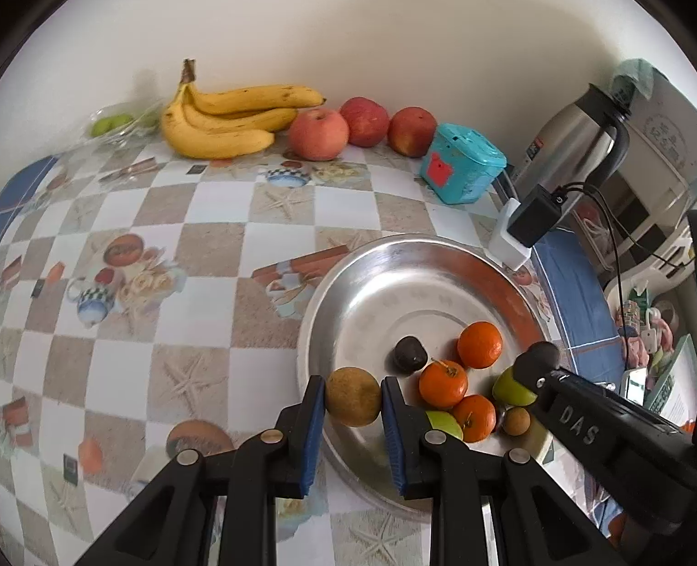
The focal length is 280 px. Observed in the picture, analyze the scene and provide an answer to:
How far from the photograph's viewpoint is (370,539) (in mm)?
135

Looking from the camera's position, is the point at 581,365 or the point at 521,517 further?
the point at 581,365

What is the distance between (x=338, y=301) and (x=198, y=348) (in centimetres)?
11.4

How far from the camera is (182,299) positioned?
204mm

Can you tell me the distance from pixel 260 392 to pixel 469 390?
0.560ft

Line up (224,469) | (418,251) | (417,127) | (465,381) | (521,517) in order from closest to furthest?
(521,517)
(224,469)
(465,381)
(418,251)
(417,127)

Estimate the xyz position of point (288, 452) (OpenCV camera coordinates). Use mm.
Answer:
(-17, 47, 67)

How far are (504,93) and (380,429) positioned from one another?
1.825 feet

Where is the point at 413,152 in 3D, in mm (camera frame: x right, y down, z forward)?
(94, -194, 375)

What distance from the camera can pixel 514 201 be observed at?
0.345m

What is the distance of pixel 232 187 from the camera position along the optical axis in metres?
0.278

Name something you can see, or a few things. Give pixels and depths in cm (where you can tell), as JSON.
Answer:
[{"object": "round brownish-yellow fruit", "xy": [353, 396], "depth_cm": 10.1}, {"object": "teal lidded box", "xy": [461, 164], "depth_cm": 28.9}, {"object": "clear bag", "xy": [112, 124]}, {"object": "steel kettle", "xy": [568, 143]}, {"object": "steel bowl", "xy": [390, 248], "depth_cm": 23.5}]

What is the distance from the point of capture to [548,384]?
0.128 m

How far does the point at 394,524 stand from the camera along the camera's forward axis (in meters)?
0.143

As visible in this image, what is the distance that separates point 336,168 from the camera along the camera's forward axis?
0.330 m

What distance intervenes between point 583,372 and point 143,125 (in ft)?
2.242

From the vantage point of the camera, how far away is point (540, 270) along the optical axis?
323mm
